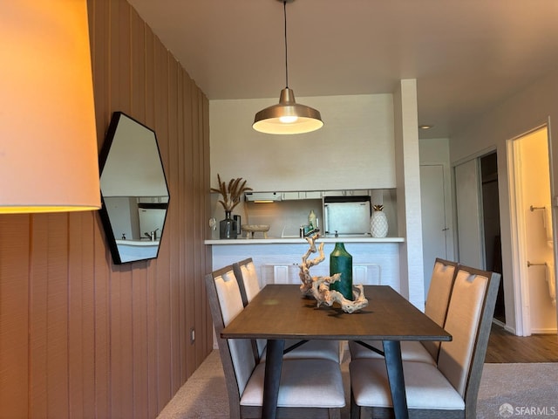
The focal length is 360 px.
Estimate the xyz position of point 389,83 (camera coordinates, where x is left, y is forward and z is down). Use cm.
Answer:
(-102, 333, -117)

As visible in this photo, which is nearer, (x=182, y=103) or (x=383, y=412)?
(x=383, y=412)

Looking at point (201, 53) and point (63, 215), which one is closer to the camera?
point (63, 215)

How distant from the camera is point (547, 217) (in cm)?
379

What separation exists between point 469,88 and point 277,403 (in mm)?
3356

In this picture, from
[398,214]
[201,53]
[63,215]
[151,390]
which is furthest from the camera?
[398,214]

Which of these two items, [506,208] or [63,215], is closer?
[63,215]

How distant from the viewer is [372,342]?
2139 millimetres

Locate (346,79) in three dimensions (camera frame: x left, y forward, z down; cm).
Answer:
(-61, 323, -117)

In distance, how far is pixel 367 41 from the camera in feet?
8.37

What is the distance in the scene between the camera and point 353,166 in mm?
3623

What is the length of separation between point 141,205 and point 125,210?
17 cm

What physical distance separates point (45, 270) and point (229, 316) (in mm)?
762

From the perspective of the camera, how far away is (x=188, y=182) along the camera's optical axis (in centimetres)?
297

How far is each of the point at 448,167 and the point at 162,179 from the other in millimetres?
4542

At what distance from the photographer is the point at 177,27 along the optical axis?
2.32m

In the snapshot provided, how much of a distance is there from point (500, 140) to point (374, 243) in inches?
75.9

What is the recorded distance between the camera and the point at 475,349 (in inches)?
56.1

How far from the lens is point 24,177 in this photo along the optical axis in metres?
0.56

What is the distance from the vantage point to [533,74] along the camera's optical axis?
316 cm

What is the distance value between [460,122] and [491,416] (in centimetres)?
355

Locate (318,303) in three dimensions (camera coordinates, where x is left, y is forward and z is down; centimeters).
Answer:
(-20, 185, 48)

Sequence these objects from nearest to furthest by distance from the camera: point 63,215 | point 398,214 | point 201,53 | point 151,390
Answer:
point 63,215 < point 151,390 < point 201,53 < point 398,214
